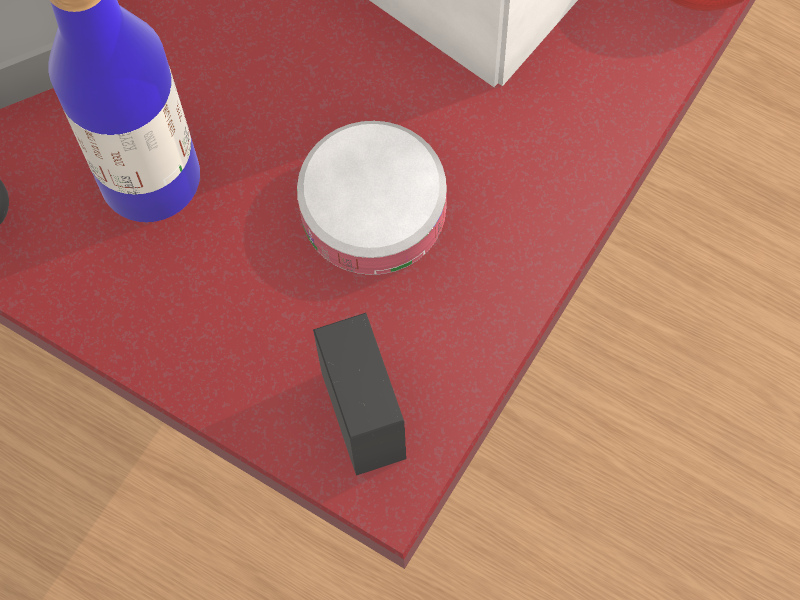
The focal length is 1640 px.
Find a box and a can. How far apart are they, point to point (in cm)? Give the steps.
Box: at (361, 393), depth ≈ 84.5 cm
Can: at (372, 197), depth ≈ 92.8 cm
Offset across the image ≈ 10.6 cm
Depth offset = 92.8 - 84.5 = 8.3 cm
Total distance = sqrt(offset across the image^2 + depth offset^2) = sqrt(10.6^2 + 8.3^2) = 13.5 cm
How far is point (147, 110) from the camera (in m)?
0.847
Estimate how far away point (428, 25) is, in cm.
98.3
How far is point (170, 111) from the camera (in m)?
0.873
